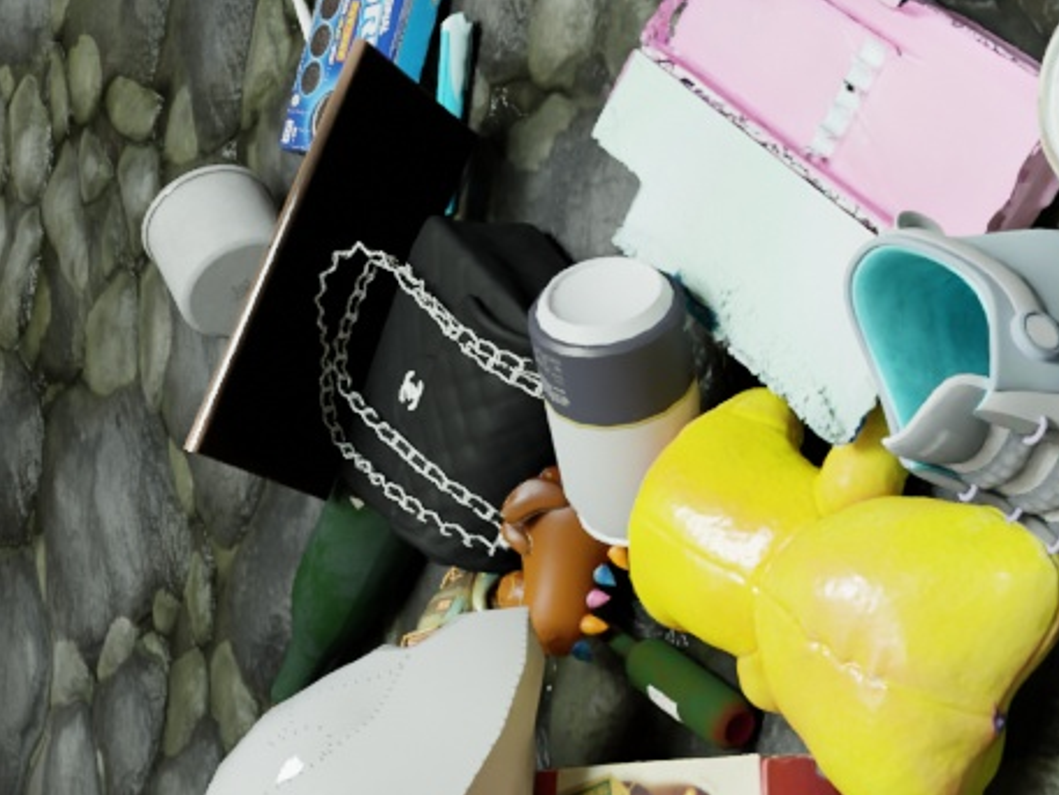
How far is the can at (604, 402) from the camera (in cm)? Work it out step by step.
Opposite edges: (568, 267), (624, 546)
Actual size ≈ 12.0 cm
Apparent size = √((624 - 568)² + (546 - 267)²) = 285 px
Focal length ≈ 2130 px
Distance = focal length × actual size / apparent size = 2130 × 12.0 / 285 = 89.7 cm
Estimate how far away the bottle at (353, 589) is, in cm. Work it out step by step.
Opposite edges: (368, 508), (271, 702)
Actual size ≈ 11.9 cm
Apparent size = √((368 - 271)² + (702 - 508)²) = 217 px
Distance = focal length × actual size / apparent size = 2130 × 11.9 / 217 = 116.8 cm
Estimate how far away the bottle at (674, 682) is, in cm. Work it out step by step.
Opposite edges: (601, 628), (753, 739)
Actual size ≈ 8.3 cm
Apparent size = √((753 - 601)² + (739 - 628)²) = 188 px
Distance = focal length × actual size / apparent size = 2130 × 8.3 / 188 = 94.0 cm
